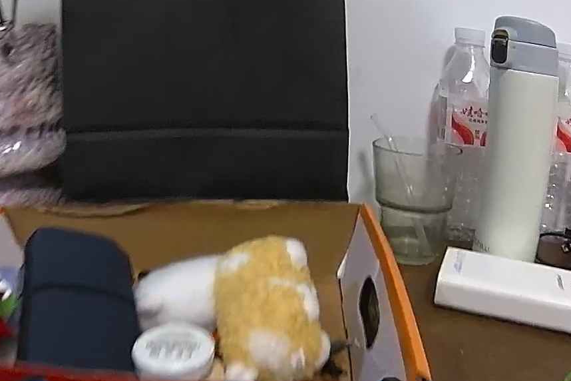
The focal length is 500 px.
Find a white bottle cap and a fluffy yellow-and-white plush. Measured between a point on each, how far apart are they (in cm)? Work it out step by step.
White bottle cap: pixel (170, 352), depth ~ 24.1 cm
Fluffy yellow-and-white plush: pixel (273, 343), depth ~ 23.9 cm
Offset across the image ~ 5.1 cm
Depth offset = 24.1 - 23.9 = 0.2 cm
Distance = sqrt(offset across the image**2 + depth offset**2) = sqrt(5.1**2 + 0.2**2) = 5.1 cm
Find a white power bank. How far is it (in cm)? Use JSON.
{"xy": [521, 292], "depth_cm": 32.6}
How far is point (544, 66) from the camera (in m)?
0.313
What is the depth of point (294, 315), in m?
0.244
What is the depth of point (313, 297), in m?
0.254
